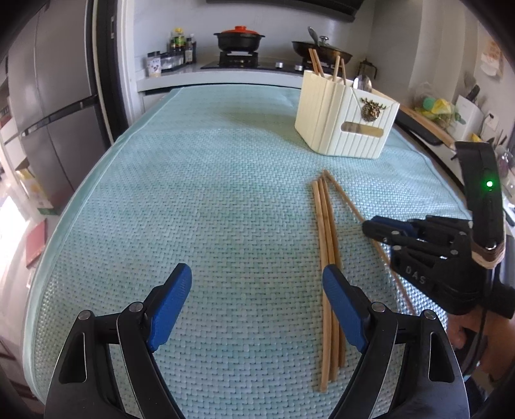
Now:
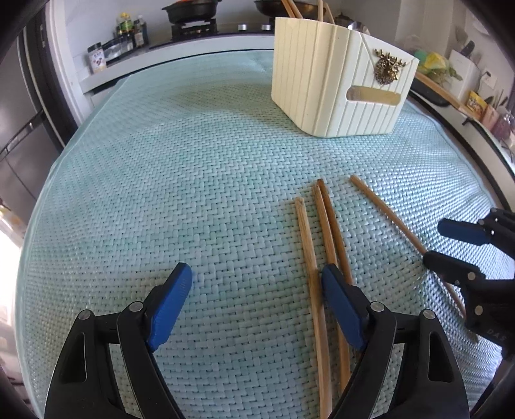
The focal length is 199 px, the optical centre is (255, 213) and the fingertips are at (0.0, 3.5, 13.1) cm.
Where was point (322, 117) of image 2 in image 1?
[324, 141]
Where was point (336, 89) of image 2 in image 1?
[334, 123]
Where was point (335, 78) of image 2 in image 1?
[333, 116]
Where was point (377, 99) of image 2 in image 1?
[364, 132]
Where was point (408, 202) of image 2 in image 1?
[382, 205]
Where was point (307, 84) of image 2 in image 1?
[317, 119]
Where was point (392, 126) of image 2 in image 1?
[379, 154]
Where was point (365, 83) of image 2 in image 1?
[354, 120]
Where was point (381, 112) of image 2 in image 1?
[368, 141]
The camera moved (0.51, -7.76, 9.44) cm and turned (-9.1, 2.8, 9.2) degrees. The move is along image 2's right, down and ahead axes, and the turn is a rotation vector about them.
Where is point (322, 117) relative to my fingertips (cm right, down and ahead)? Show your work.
Match in image 1: (324, 141)
Lens distortion: noticeable, but triangulation still works here
Without the rotation = (324, 141) rotated by (9.1, -2.8, -9.2) degrees = (303, 94)
Disparity in y = 94 − 117 = -23 px
Pixels from centre = 94 − 213 = -119 px
Depth = (focal length × move down − pixels from centre × move ahead) / disparity = (199 × (-7.76) − (-119) × 9.44) / (-23) = (-1544.24 − (-1123.36)) / (-23) = -420.88 / (-23) = 18.3 cm
Right of the camera ≈ 7.0 cm
Down from the camera ≈ -10.0 cm
Offset = (right, down, depth) − fingertips = (7.0, -10.0, 18.3) − (0.0, 3.5, 13.1) = (7.0, -13.5, 5.2) cm
Between the fingers? no
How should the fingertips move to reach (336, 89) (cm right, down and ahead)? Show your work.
Match in image 1: (334, 123)
Lens distortion: too large to triangulate
Depth by eye ≈ 14.8 cm
Right of the camera ≈ 7.5 cm
Down from the camera ≈ -11.6 cm
Offset = (right, down, depth) − fingertips = (7.5, -11.6, 14.8) − (0.0, 3.5, 13.1) = (7.5, -15.1, 1.7) cm
Between the fingers? no
